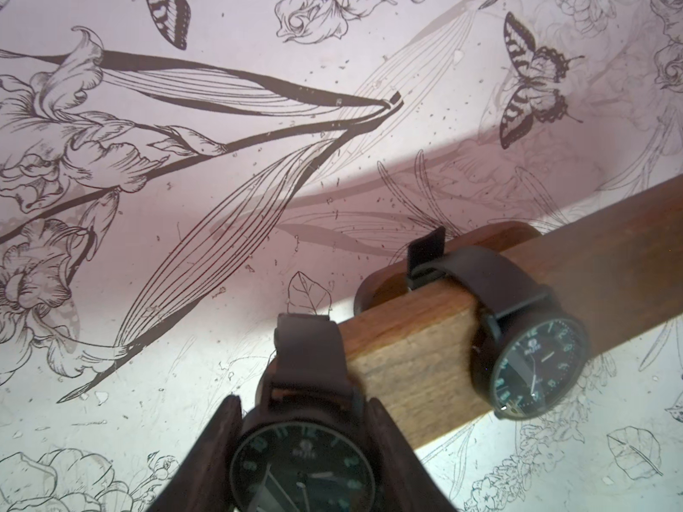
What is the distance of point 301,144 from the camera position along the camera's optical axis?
183 mm

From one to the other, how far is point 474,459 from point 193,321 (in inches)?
7.97

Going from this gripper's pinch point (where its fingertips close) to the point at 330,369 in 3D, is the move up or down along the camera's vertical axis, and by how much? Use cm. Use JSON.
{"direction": "up", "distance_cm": 2.0}

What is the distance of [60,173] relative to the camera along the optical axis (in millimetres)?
149

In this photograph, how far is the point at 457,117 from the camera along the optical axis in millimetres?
210

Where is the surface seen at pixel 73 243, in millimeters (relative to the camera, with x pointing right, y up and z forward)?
(-158, 7, 150)

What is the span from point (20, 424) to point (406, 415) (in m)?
0.211

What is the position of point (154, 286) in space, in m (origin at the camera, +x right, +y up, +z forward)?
(-0.113, -0.017, 0.160)

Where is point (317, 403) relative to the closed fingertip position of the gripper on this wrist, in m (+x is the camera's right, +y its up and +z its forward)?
(0.007, 0.014, -0.023)

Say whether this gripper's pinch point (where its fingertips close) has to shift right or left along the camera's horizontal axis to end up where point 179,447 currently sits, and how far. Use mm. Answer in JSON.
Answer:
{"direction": "left", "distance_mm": 84}

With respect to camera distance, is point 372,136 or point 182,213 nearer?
point 182,213

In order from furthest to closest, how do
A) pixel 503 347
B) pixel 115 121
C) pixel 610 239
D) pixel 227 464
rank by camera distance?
pixel 115 121 → pixel 610 239 → pixel 503 347 → pixel 227 464

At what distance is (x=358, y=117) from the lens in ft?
0.633

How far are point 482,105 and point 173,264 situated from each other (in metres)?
0.230

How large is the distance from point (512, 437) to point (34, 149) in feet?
1.140

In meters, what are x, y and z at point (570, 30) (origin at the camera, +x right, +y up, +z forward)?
(0.165, 0.154, 0.233)

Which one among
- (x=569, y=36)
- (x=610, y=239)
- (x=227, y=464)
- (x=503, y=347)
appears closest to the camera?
(x=227, y=464)

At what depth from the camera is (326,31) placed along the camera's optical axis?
0.189 m

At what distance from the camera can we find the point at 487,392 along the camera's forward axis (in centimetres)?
10.5

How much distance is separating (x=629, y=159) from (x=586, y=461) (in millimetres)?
204

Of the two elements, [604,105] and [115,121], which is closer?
[115,121]

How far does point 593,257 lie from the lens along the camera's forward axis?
122 millimetres

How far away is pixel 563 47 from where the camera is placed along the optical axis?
0.231m

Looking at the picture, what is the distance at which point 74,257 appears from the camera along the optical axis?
0.150 metres

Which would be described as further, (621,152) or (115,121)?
(621,152)

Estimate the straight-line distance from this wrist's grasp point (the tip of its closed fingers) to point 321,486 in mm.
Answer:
26

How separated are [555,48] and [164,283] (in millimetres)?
311
